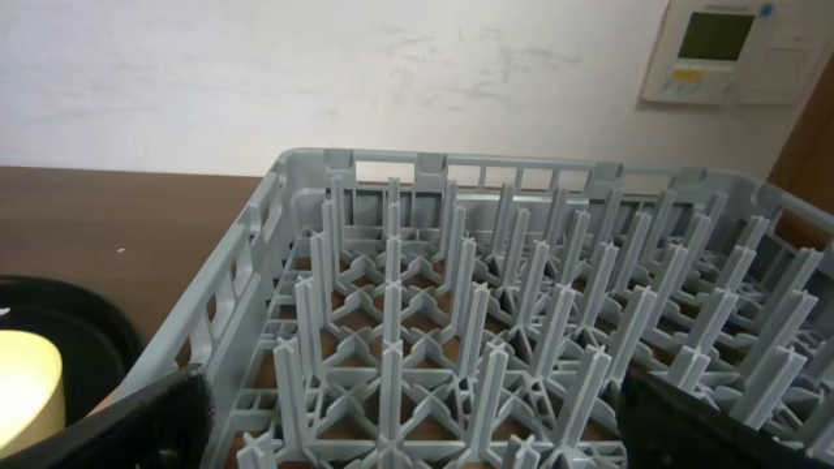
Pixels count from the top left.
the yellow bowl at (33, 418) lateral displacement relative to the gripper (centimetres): left: 19
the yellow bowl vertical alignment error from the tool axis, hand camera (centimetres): down: 10
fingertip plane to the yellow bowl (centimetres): 8
